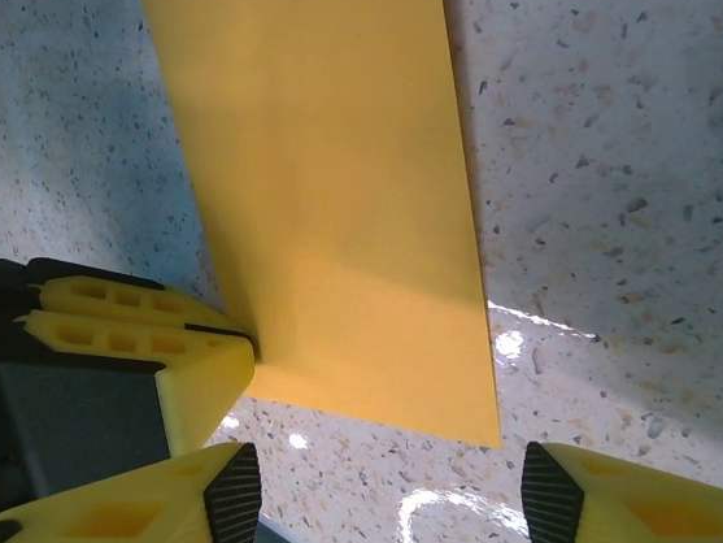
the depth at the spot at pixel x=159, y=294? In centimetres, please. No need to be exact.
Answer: Around 17 centimeters.
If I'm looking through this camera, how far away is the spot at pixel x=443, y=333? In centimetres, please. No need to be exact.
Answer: Around 13 centimeters.
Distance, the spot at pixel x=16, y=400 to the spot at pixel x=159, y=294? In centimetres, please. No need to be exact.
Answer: Around 6 centimeters.
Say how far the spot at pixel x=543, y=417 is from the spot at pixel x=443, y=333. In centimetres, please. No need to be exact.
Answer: Around 3 centimeters.
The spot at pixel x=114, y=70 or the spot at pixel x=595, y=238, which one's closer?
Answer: The spot at pixel x=595, y=238.
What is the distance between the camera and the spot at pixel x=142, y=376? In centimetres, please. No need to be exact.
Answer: Around 13 centimeters.
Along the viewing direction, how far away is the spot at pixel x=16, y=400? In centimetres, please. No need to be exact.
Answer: Around 12 centimeters.
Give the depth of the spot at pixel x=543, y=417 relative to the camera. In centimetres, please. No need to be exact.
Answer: Around 12 centimeters.
